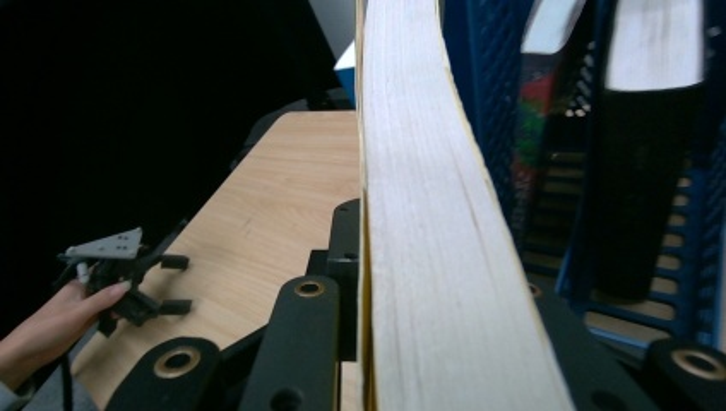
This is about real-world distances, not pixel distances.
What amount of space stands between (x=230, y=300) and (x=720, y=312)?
1.642 ft

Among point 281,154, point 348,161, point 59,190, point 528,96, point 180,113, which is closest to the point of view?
point 528,96

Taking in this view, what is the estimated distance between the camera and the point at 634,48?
8.08 inches

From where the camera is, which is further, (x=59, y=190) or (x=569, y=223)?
(x=59, y=190)

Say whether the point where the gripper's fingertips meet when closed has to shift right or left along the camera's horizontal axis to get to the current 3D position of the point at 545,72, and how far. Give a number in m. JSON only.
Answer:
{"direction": "right", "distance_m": 0.091}

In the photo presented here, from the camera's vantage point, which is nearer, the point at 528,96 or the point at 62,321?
the point at 528,96

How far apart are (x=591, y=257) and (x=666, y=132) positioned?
15.0 centimetres

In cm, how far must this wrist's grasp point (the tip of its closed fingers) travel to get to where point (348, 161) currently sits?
50.7

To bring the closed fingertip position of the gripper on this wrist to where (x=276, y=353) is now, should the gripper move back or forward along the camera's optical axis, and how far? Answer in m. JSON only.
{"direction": "back", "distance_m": 0.051}

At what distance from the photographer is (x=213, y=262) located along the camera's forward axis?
1.926 ft

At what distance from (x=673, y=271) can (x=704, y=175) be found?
112 mm

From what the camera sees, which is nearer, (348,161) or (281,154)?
(348,161)

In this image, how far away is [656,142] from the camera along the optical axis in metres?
0.196

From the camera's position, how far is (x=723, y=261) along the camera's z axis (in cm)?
23.5

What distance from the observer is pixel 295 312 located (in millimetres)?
72

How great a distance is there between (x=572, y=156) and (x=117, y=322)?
646 millimetres

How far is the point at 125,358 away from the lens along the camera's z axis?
1.733 ft

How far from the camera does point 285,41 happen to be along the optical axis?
1602 millimetres

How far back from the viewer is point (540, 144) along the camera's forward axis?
0.240m

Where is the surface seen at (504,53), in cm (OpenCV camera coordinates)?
(13.1, -13.9, 34.0)

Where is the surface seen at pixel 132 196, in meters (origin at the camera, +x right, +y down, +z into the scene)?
(-0.917, -0.037, 1.480)

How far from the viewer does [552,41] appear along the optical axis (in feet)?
0.644

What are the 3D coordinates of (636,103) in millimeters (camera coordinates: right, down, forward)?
(139, -52, 187)

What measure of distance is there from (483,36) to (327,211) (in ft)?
1.078

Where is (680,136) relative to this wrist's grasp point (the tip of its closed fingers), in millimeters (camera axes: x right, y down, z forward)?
(155, -42, 77)

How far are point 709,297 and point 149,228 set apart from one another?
1760 millimetres

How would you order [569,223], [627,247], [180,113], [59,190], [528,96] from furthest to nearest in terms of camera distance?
1. [180,113]
2. [59,190]
3. [569,223]
4. [627,247]
5. [528,96]
